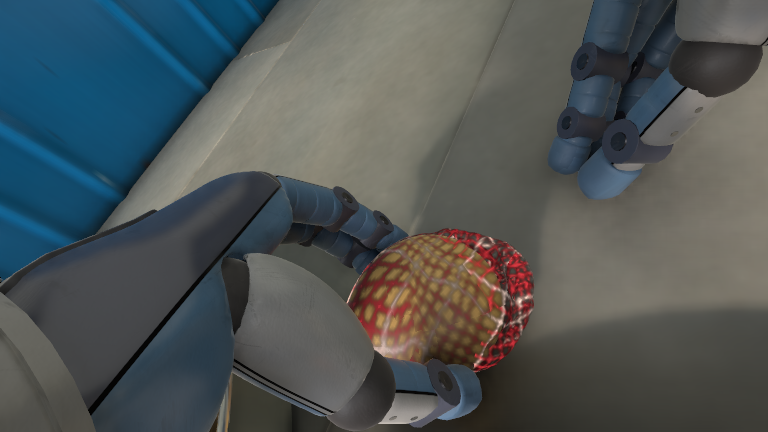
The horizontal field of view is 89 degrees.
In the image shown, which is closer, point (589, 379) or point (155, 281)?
point (155, 281)

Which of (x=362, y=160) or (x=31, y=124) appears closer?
(x=362, y=160)

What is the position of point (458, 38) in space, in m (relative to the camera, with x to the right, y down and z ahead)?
(0.056, -0.134, 0.295)

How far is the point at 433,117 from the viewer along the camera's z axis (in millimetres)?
257

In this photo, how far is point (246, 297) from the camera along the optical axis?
76 mm

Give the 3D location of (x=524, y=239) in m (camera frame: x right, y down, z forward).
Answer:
(0.063, 0.010, 0.174)

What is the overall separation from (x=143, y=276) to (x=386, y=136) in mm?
224

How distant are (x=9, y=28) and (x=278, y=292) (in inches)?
21.25

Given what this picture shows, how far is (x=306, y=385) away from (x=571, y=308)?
0.11 metres

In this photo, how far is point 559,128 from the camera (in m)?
0.15

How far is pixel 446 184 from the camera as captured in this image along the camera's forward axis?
218 millimetres

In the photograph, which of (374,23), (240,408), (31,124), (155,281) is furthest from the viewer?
(31,124)

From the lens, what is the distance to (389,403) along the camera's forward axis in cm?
9.1

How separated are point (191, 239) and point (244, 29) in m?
0.63

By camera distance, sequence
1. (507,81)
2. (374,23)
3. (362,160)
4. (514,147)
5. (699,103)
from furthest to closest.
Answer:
(374,23) → (362,160) → (507,81) → (514,147) → (699,103)

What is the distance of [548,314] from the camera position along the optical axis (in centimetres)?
15.1

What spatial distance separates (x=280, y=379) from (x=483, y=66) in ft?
0.79

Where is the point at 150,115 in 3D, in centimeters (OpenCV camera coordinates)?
(-30.8, -13.3, 51.5)

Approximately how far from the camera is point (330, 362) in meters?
0.08

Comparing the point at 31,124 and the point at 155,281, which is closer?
the point at 155,281

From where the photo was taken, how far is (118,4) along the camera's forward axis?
473mm

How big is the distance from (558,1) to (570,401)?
0.24 m

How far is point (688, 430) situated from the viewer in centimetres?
11.3
